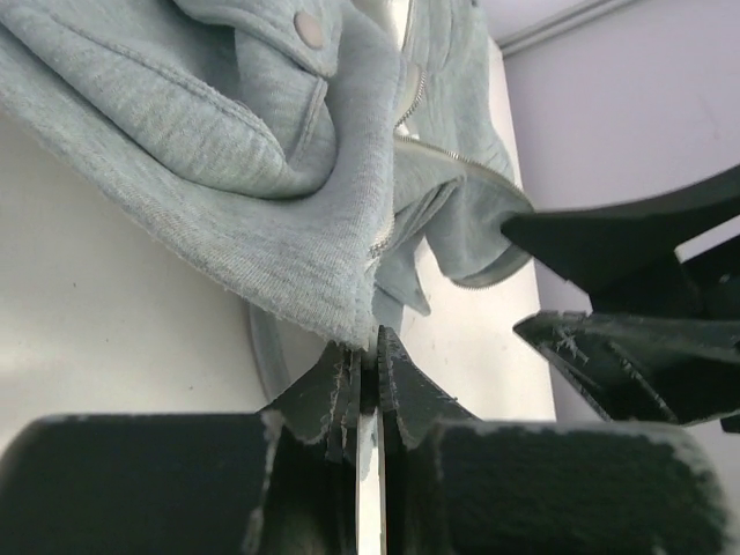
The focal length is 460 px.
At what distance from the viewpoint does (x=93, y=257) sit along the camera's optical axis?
0.206 meters

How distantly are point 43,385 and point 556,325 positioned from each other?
209 mm

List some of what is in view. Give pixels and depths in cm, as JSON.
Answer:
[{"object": "jacket", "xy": [174, 116], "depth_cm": 12.5}]

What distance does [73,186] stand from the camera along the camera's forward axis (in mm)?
204

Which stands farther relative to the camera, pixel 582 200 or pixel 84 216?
pixel 582 200

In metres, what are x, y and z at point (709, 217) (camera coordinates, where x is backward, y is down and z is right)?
(-0.216, -0.031, 0.163)

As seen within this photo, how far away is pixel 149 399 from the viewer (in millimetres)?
217

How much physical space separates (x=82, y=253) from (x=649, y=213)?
0.875 feet

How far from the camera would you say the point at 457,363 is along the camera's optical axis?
489 millimetres

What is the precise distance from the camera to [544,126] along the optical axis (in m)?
0.833

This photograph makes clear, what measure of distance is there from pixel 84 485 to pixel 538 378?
750 mm

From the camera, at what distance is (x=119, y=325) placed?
0.211 meters

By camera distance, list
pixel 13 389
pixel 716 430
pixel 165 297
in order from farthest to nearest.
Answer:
pixel 716 430 > pixel 165 297 > pixel 13 389

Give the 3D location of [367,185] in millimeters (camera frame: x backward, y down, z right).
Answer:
(-151, -32, -1)

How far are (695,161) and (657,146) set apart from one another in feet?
0.197

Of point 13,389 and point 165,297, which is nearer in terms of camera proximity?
point 13,389

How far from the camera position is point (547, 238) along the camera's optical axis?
234 millimetres

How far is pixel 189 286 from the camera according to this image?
24.3 centimetres
